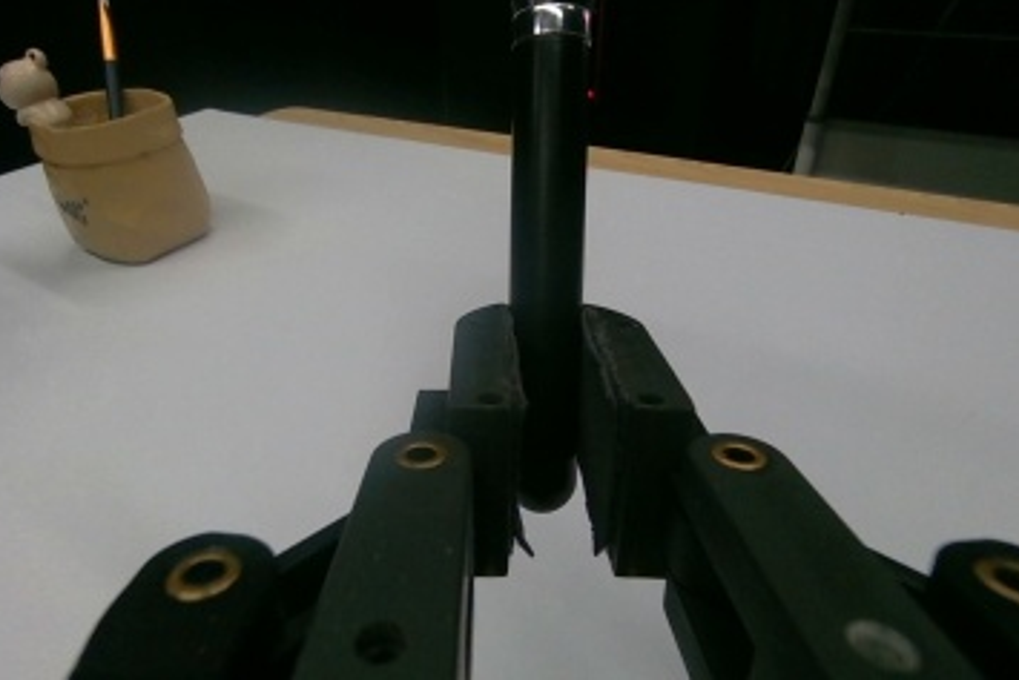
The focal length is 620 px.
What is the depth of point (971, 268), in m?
0.29
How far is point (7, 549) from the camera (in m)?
0.19
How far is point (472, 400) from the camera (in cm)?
7.4
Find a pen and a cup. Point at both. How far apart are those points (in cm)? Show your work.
Pen: at (116, 96), depth ≈ 34.6 cm
Cup: at (130, 193), depth ≈ 32.3 cm
Offset in the image plane ≈ 6.4 cm
Depth offset = 34.6 - 32.3 = 2.3 cm
Total distance = √(offset in the image plane² + depth offset²) = √(6.4² + 2.3²) = 6.8 cm
